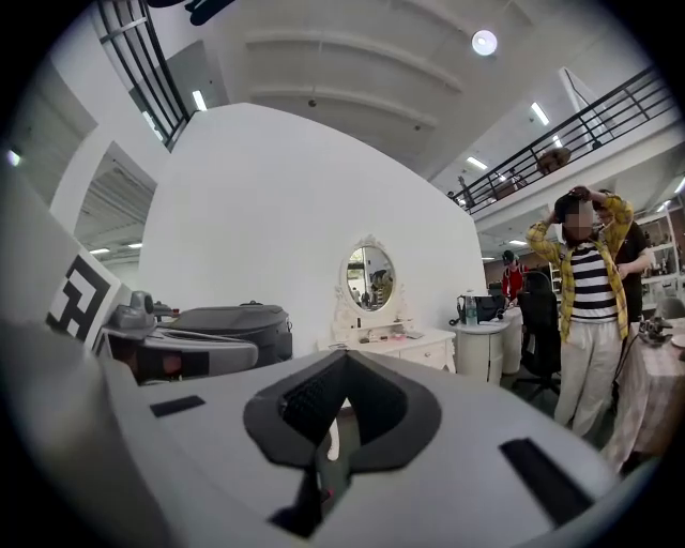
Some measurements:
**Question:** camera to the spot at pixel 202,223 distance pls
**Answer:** 102.5 cm

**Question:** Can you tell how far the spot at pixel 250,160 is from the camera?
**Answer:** 119.9 cm

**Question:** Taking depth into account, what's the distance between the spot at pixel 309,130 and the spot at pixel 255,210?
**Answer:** 116.1 cm

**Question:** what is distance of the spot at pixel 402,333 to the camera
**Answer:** 114.9 cm

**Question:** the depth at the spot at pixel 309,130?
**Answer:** 144.1 cm

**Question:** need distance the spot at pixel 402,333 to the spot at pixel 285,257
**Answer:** 105.8 cm

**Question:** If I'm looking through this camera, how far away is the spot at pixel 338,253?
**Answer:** 131.0 cm

